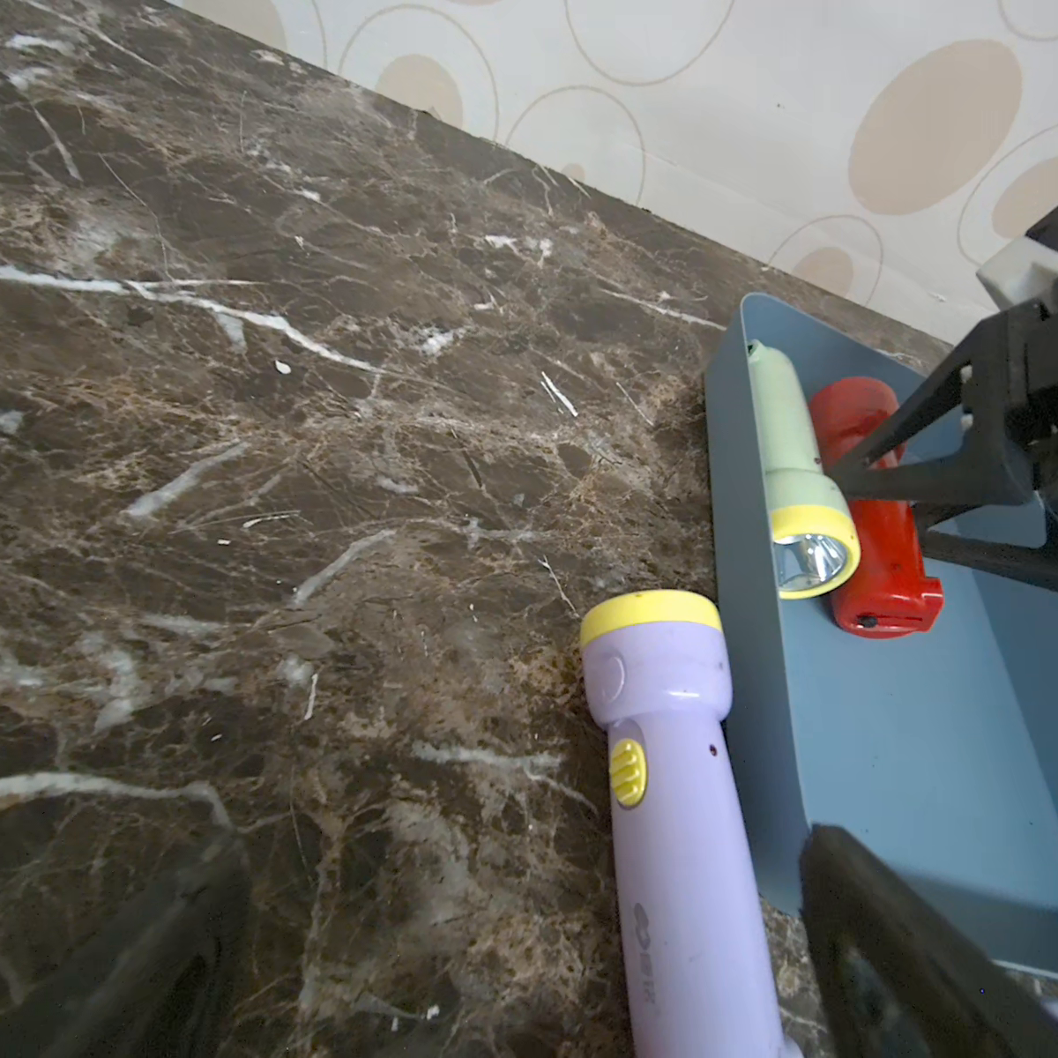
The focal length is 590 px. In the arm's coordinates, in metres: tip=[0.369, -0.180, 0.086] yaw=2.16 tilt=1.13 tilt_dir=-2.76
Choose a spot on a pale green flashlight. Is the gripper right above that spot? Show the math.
Pale green flashlight: at (815, 545)
Going straight down, the gripper lands at: (408, 909)
Error right in the image ≈ 0.141 m
Error up in the image ≈ 0.115 m
Image right, in the arm's axes = (cos(yaw), sin(yaw)) = (cos(2.16), sin(2.16)) = (-0.556, 0.831)
Image up, in the arm's axes = (-sin(yaw), cos(yaw)) = (-0.831, -0.556)
Move = error right * image right + error up * image up = 0.141 * (-0.556, 0.831) + 0.115 * (-0.831, -0.556) = (-0.174, 0.053) m
Target = tip + move = (0.369, -0.180) + (-0.174, 0.053) = (0.195, -0.127) m
Distance to move = sqrt((-0.174)^2 + 0.053^2) = 0.182 m
Lined up (within 0.02 m)? 0.182 >= 0.02, so no
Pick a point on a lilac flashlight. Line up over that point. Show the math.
Lilac flashlight: at (657, 670)
Going straight down, the gripper lands at: (408, 909)
Error right in the image ≈ 0.057 m
Error up in the image ≈ 0.053 m
Image right, in the arm's axes = (cos(yaw), sin(yaw)) = (cos(2.16), sin(2.16)) = (-0.556, 0.831)
Image up, in the arm's axes = (-sin(yaw), cos(yaw)) = (-0.831, -0.556)
Move = error right * image right + error up * image up = 0.057 * (-0.556, 0.831) + 0.053 * (-0.831, -0.556) = (-0.076, 0.018) m
Target = tip + move = (0.369, -0.180) + (-0.076, 0.018) = (0.293, -0.162) m
Distance to move = sqrt((-0.076)^2 + 0.018^2) = 0.078 m
Lined up already (within 0.02 m)? 0.078 >= 0.02, so no
